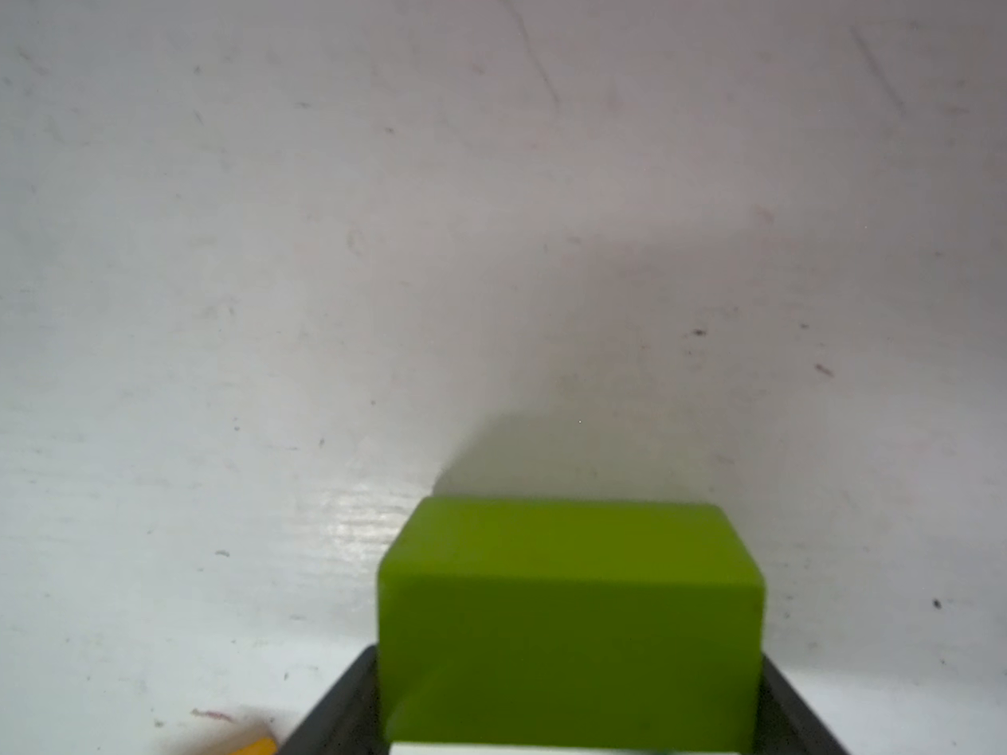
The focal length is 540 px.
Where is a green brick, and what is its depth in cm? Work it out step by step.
Location: (573, 620)
Edge pixels: (379, 618), (761, 630)
Apparent span = √((761 - 379)² + (630 - 618)²) = 382 px
Real span ≈ 6.0 cm
Distance from the camera = focal length × real span / apparent span = 540 × 6.0 / 382 = 8.5 cm
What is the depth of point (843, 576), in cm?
11.2
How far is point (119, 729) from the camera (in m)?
0.124
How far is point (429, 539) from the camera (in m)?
0.092
